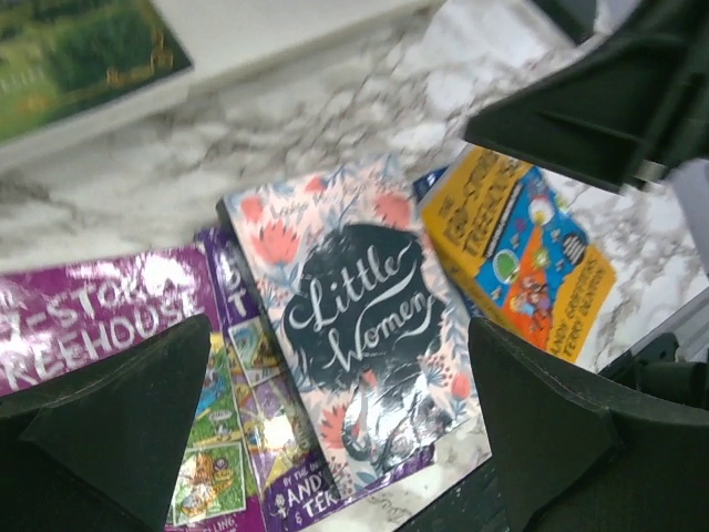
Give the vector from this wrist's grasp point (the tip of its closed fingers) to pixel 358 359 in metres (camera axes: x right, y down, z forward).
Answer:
(0.007, 0.038, 0.131)

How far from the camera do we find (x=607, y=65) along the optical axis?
19.1 cm

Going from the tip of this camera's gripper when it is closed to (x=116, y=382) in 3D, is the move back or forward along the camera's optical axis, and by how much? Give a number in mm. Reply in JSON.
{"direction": "back", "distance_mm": 59}

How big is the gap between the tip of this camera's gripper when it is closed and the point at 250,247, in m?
0.131

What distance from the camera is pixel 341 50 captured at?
381mm

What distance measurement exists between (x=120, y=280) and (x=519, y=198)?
0.316m

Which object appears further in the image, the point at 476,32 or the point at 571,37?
the point at 571,37

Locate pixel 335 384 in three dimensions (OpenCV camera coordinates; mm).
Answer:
(-14, 70, 271)

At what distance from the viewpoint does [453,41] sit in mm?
458

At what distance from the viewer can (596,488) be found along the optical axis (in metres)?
0.071

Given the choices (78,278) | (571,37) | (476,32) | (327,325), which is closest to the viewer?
(78,278)

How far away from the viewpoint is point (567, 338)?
1.256ft

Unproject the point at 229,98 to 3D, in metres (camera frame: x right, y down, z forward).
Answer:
(-0.096, -0.129, 0.321)

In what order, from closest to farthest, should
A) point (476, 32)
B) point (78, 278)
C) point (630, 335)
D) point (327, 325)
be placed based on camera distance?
point (78, 278) → point (327, 325) → point (476, 32) → point (630, 335)

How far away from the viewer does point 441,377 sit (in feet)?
0.990

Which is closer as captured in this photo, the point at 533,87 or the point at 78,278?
the point at 533,87

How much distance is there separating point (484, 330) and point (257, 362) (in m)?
0.179

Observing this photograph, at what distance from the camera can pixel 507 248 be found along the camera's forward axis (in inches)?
14.45

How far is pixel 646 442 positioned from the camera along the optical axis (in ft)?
0.192

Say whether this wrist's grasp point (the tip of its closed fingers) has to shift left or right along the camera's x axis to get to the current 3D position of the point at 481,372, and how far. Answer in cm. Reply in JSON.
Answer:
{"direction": "right", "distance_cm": 4.5}

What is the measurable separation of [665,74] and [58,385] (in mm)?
243

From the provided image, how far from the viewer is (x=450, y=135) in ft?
1.403

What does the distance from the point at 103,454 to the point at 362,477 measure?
0.688ft

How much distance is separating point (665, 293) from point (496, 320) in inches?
13.89

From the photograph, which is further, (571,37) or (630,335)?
(571,37)

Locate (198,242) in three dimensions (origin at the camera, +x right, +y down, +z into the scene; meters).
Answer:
(-0.100, -0.018, 0.271)

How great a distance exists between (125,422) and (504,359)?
92 mm
